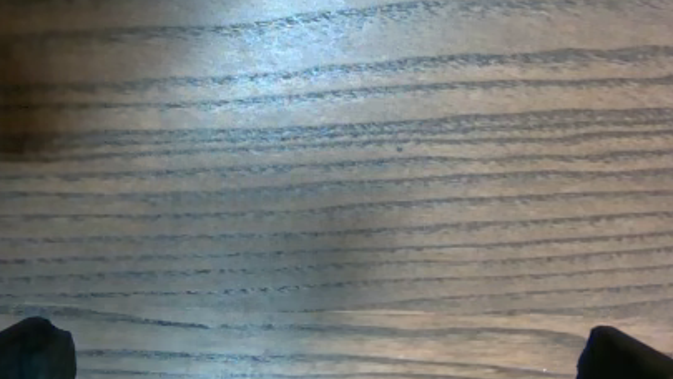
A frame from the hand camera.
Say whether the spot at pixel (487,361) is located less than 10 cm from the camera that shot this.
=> Nope
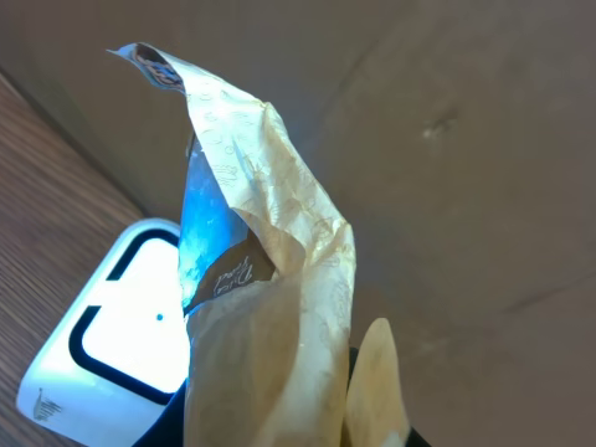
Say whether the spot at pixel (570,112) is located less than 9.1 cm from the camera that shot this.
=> Nope
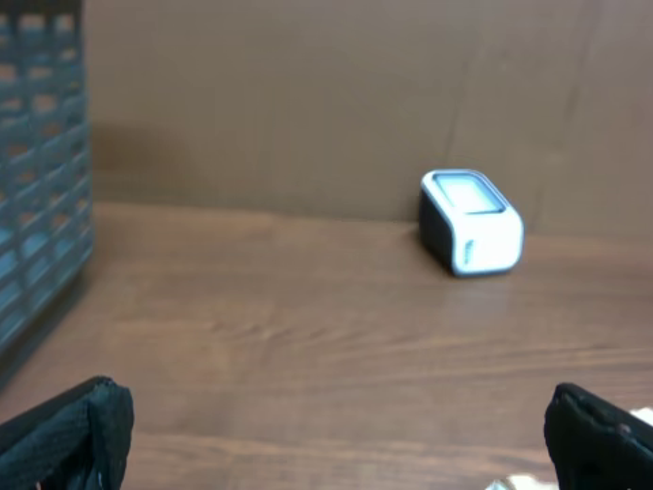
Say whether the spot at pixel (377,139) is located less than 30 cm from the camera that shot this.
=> Nope
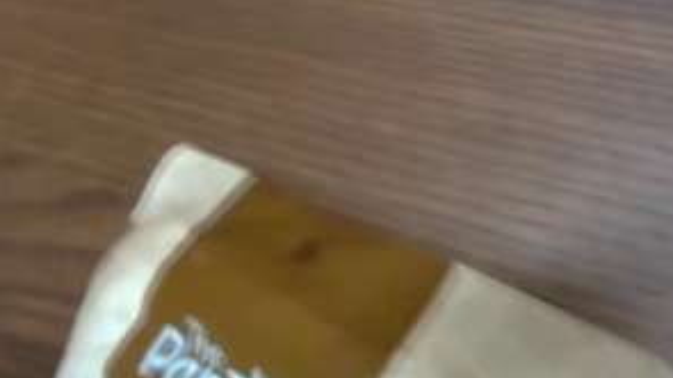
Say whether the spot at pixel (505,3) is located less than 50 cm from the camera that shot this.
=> Yep
